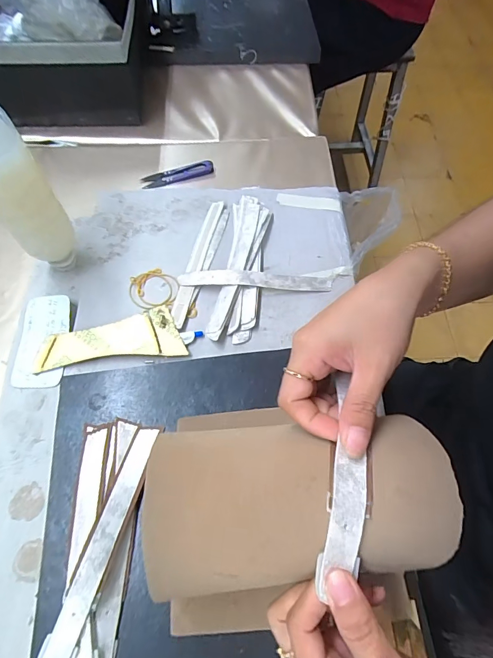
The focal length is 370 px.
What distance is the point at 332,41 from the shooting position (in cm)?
90.6

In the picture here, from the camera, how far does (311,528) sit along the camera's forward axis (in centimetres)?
21.3

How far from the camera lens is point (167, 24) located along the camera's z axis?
24.27 inches

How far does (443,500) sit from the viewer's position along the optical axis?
21.9 cm

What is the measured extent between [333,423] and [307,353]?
0.157 feet

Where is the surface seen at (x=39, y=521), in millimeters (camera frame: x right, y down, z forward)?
(-187, 174, 340)

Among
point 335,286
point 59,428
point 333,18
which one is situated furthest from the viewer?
point 333,18

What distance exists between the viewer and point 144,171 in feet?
1.72

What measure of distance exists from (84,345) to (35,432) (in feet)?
0.32

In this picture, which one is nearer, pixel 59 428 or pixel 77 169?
pixel 59 428

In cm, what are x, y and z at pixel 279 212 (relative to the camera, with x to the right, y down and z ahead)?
(4.4, -15.5, 49.4)

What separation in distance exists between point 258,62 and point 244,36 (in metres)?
0.04

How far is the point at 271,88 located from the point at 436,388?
53.4 cm

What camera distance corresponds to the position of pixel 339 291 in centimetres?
44.2

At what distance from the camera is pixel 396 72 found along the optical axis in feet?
3.46

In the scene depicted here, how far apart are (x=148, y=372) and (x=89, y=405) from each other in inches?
2.45

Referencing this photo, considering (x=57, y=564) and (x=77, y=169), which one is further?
(x=77, y=169)

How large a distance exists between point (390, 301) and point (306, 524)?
0.14 meters

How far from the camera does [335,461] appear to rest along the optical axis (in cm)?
22.4

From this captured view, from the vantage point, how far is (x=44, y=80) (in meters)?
0.50

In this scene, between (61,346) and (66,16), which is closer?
(61,346)

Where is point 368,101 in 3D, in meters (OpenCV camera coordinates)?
(0.446, -0.830, 1.357)

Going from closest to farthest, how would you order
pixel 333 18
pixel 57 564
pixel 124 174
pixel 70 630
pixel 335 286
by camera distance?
pixel 70 630
pixel 57 564
pixel 335 286
pixel 124 174
pixel 333 18
